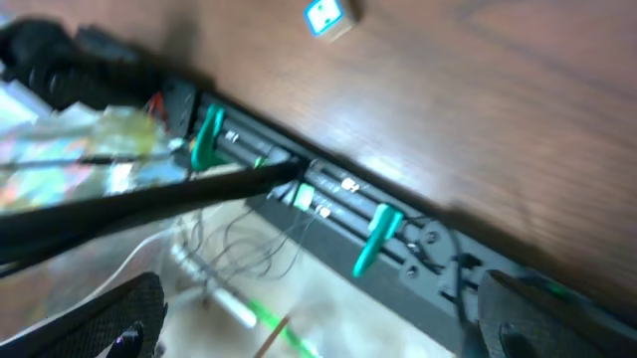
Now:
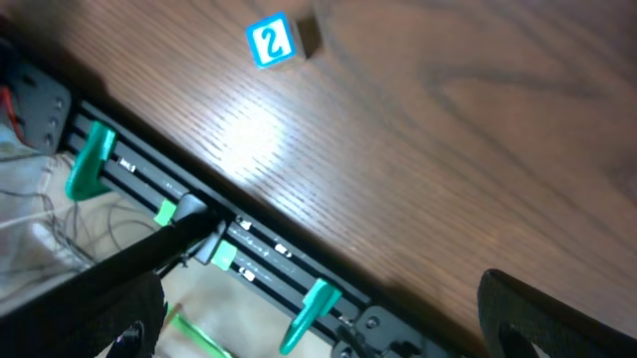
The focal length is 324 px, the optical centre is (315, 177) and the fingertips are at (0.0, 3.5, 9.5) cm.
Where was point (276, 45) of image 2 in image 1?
[327, 14]
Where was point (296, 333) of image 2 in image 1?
[365, 254]
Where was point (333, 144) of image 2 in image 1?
[385, 89]
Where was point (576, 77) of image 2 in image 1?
out of view
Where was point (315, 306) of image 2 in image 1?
[379, 229]
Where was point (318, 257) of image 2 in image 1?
[379, 185]
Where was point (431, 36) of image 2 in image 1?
out of view
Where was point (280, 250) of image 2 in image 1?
[348, 184]
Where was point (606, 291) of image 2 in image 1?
out of view
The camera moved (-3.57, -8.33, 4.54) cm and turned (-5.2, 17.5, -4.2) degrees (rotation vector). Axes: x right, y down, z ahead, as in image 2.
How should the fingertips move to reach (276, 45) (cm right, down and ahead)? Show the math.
Same point in image 1: (327, 14)
Lens distortion: small
Without the rotation = (327, 14) rotated by (5.2, -17.5, 4.2) degrees = (238, -33)
Shift in y = -33 - 45 = -78 px
Pixels from centre = -33 - 177 = -210 px
Depth = (focal length * move down - pixels from centre * move ahead) / shift = (324 * (-8.33) - (-210) * 4.54) / (-78) = (-2698.92 - (-953.4)) / (-78) = -1745.52 / (-78) = 22.4 cm
Right of the camera = (x - centre x) * depth / focal length = (276 - 315) * 22.4 / 324 = -2.7 cm
Down from the camera = (y - centre y) * depth / focal length = (45 - 177) * 22.4 / 324 = -9.1 cm
From the fingertips = (right, down, depth) - fingertips = (-2.7, -9.1, 22.4) - (0.0, 3.5, 9.5) = (-2.7, -12.6, 12.9) cm
Is that point where the fingertips would close? no
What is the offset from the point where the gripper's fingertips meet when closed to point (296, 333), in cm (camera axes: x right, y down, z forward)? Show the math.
Same point in image 1: (365, 254)
Lens distortion: small
Without the rotation = (365, 254) rotated by (5.2, -17.5, 4.2) degrees = (261, 223)
Shift in y = 223 - 333 = -110 px
Pixels from centre = 223 - 177 = 46 px
Depth = (focal length * move down - pixels from centre * move ahead) / shift = (324 * (-8.33) - 46 * 4.54) / (-110) = (-2698.92 - 208.84) / (-110) = -2907.76 / (-110) = 26.4 cm
Right of the camera = (x - centre x) * depth / focal length = (296 - 315) * 26.4 / 324 = -1.5 cm
Down from the camera = (y - centre y) * depth / focal length = (333 - 177) * 26.4 / 324 = 12.7 cm
From the fingertips = (right, down, depth) - fingertips = (-1.5, 12.7, 26.4) - (0.0, 3.5, 9.5) = (-1.5, 9.2, 16.9) cm
Is that point where the fingertips would close? no
